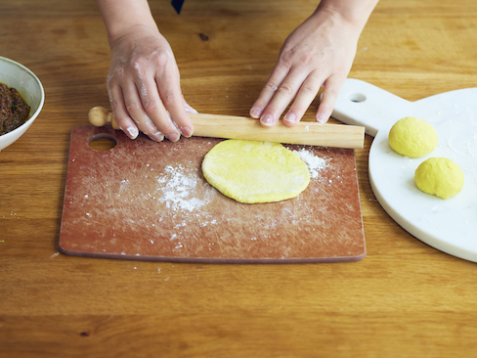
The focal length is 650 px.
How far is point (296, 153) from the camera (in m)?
0.737
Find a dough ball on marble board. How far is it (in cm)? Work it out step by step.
Position in the image: (412, 137)
Edge pixels: (388, 134), (437, 140)
Apparent size = √((437 − 388)² + (140 − 134)²) = 49 px
True size ≈ 5.4 cm
Depth = focal length × true size / apparent size = 650 × 5.4 / 49 = 71.6 cm
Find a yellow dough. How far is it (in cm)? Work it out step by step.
Position in the image: (255, 171)
Edge pixels: (202, 163), (309, 178)
Apparent size = √((309 − 202)² + (178 − 163)²) = 108 px
True size ≈ 11.6 cm
Depth = focal length × true size / apparent size = 650 × 11.6 / 108 = 69.8 cm
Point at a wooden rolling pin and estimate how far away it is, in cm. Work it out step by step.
Position in the image: (258, 130)
Edge pixels: (88, 116), (362, 138)
Apparent size = √((362 − 88)² + (138 − 116)²) = 275 px
True size ≈ 30.8 cm
Depth = focal length × true size / apparent size = 650 × 30.8 / 275 = 72.8 cm
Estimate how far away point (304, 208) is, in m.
0.680
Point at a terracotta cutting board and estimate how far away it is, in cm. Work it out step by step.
Position in the image: (195, 210)
Edge pixels: (65, 193), (362, 222)
Apparent size = √((362 − 65)² + (222 − 193)²) = 298 px
True size ≈ 30.7 cm
Depth = focal length × true size / apparent size = 650 × 30.7 / 298 = 67.0 cm
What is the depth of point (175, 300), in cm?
61.2
